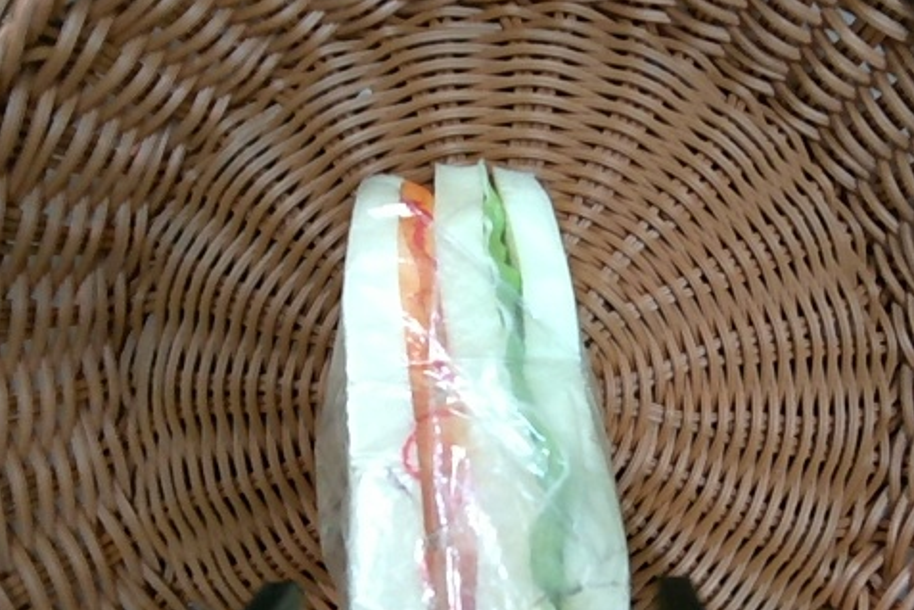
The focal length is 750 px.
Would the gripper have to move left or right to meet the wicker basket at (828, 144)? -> right
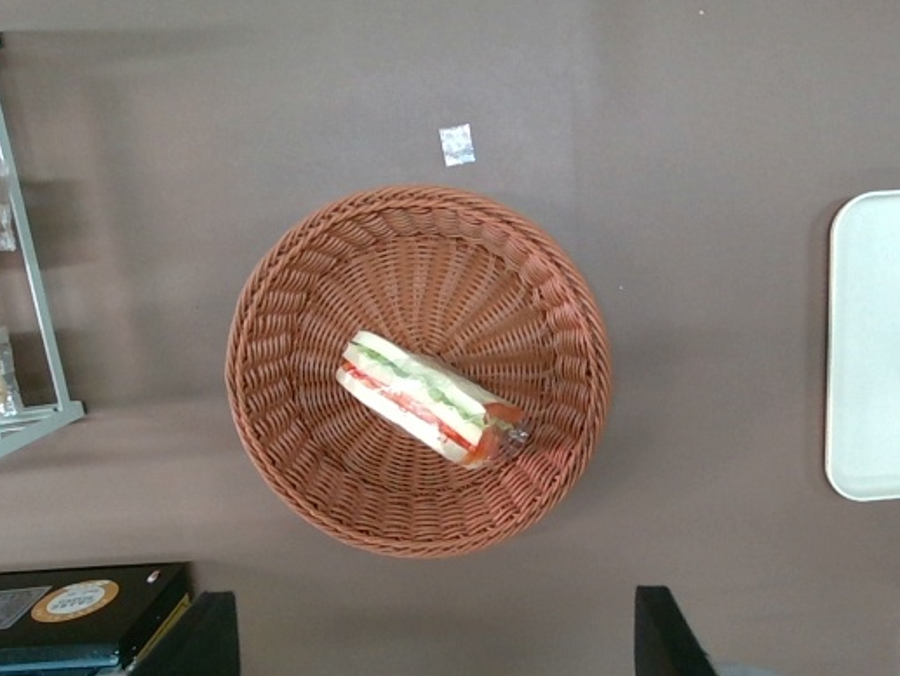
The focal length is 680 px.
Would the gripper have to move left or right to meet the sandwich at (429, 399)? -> left
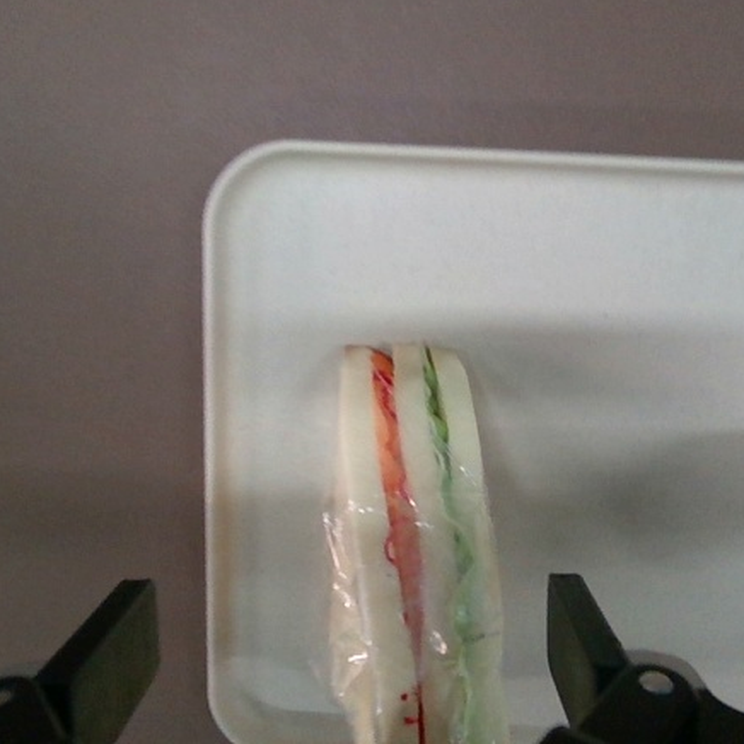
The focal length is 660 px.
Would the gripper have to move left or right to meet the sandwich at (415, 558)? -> right
